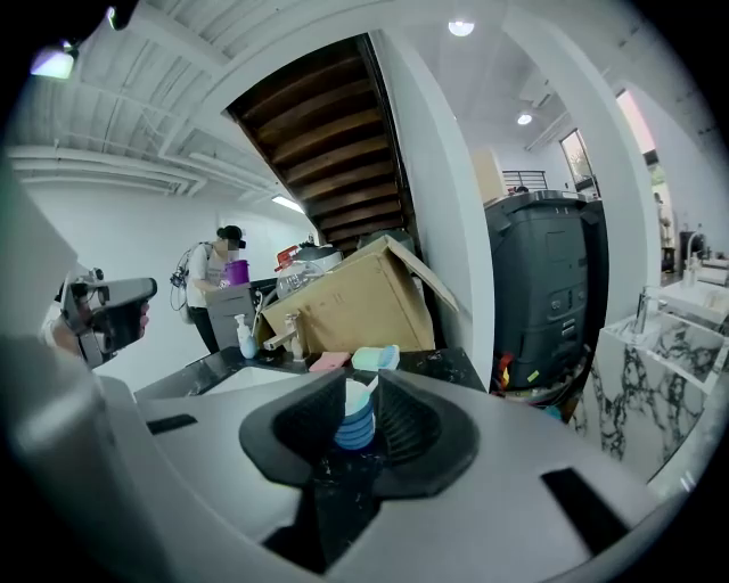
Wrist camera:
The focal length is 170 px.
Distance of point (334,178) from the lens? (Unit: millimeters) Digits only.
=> 1794
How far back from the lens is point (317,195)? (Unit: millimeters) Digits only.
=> 1923
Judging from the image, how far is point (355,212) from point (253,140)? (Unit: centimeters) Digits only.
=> 149.7
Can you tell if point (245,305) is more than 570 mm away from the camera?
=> Yes
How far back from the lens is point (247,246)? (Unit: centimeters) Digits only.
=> 269.3
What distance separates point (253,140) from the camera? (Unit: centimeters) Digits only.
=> 118.9
